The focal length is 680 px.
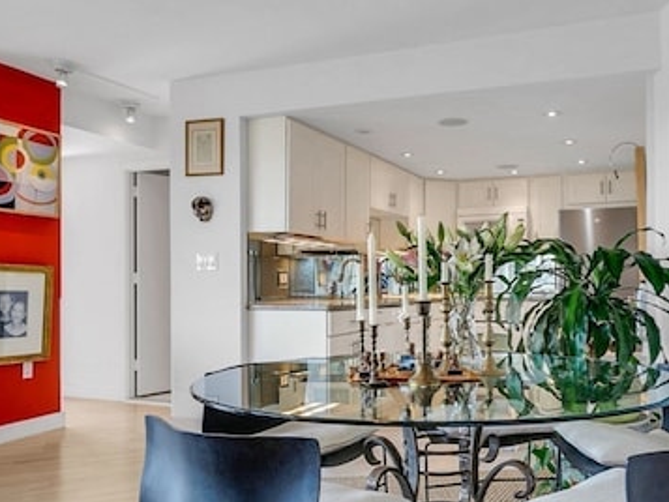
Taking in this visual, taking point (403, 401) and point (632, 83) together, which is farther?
point (632, 83)

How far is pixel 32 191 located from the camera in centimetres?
484

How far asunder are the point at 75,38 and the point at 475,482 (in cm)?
341

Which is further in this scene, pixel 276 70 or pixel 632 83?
pixel 276 70

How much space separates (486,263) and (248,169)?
262cm

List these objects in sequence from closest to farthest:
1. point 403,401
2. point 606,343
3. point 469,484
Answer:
point 403,401, point 469,484, point 606,343

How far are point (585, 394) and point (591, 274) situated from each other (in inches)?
47.5

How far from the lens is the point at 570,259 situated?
291 centimetres

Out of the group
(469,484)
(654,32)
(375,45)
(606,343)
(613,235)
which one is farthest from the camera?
(613,235)

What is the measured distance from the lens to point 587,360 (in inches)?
98.1

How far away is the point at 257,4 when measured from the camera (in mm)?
3555

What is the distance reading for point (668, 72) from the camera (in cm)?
331

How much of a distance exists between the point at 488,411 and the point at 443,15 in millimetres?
2558

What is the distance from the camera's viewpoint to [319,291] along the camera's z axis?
5813 millimetres

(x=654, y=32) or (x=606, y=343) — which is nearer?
(x=606, y=343)

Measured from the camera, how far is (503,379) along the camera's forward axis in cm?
213

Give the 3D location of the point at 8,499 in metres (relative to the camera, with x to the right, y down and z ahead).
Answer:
(-1.55, 1.20, 3.42)

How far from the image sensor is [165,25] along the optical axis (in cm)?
387

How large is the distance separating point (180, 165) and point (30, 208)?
1018mm

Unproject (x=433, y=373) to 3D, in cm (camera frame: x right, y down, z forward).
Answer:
(33, 40, 218)

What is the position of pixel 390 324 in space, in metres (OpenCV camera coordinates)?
(0.52, 0.67, 6.13)

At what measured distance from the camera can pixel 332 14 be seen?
3.64 m

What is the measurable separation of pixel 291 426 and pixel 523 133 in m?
3.31
